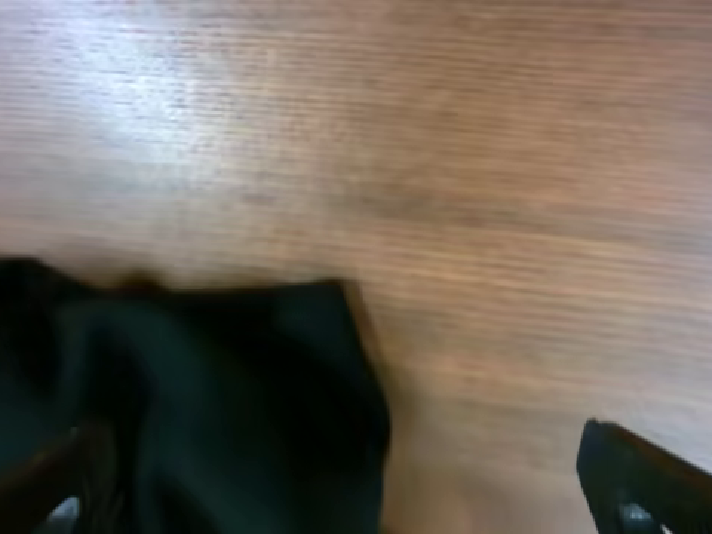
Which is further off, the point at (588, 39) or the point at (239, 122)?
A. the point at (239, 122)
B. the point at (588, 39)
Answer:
A
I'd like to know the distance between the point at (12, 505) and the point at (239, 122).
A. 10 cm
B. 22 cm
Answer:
A
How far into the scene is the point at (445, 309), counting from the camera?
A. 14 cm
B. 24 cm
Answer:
A
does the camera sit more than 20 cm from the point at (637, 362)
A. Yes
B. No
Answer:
B
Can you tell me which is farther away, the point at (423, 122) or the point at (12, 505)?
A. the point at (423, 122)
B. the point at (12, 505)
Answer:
A
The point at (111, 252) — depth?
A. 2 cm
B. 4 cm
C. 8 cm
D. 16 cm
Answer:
D
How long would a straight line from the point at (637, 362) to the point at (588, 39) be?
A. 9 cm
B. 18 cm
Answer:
A
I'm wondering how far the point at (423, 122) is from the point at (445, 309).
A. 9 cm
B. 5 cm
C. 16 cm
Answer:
B
